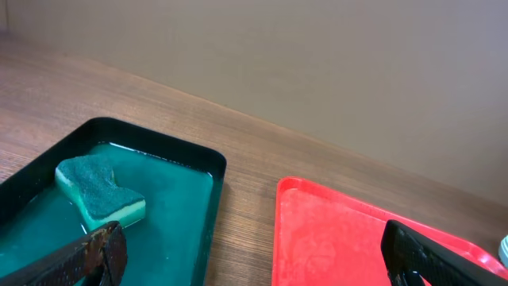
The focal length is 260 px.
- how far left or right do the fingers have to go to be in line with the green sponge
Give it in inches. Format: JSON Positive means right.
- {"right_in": -5.5}
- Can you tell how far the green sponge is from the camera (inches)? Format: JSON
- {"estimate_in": 9.7}
